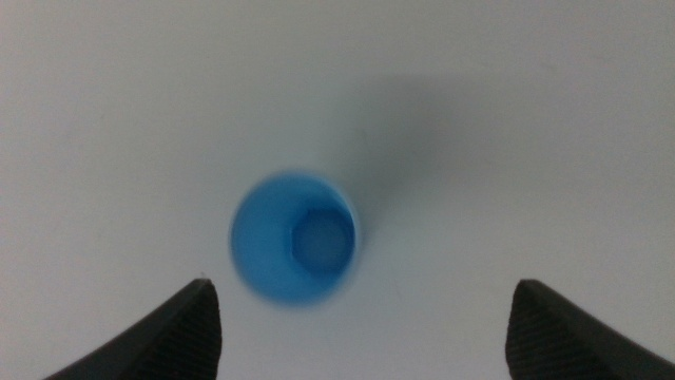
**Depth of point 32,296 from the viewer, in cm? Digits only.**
35.0

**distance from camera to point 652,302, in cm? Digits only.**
28.0

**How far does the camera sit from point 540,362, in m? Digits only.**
0.101

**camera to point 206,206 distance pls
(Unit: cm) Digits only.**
34.0

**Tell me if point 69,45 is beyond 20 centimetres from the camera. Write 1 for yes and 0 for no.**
1

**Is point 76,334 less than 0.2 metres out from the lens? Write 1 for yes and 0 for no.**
0

